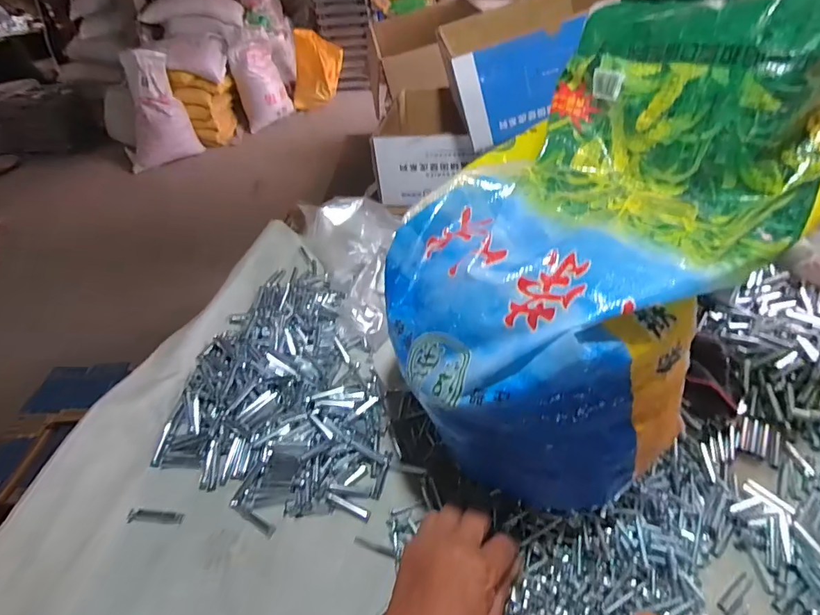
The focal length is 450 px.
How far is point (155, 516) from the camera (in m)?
0.511
